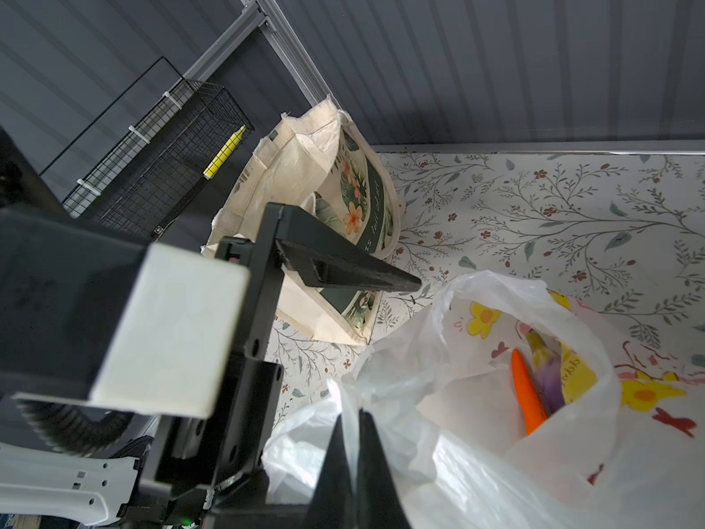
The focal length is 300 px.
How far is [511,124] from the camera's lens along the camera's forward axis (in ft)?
1.76

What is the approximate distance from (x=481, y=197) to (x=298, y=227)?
45.5 centimetres

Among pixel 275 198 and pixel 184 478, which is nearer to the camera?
pixel 184 478

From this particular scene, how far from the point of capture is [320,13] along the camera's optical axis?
59.5cm

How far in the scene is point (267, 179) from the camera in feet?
1.71

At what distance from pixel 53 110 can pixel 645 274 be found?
2.884 feet

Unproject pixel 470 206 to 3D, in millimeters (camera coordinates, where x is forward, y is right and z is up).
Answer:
(520, 206, 95)

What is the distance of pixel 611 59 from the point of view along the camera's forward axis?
377 mm

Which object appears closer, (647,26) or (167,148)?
(647,26)

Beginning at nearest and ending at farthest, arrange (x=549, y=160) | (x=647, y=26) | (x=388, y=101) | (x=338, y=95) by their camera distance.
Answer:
(x=647, y=26), (x=549, y=160), (x=388, y=101), (x=338, y=95)

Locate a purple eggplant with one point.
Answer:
(547,382)

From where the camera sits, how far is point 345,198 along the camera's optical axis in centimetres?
38.3

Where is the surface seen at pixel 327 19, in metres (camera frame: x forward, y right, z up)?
(0.595, -0.049, 0.461)

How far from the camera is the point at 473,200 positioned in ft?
1.72

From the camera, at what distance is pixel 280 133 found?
0.52 metres

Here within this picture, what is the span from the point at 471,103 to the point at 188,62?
56.1 cm

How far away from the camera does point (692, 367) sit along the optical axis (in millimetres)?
276

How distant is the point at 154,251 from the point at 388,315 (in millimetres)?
452
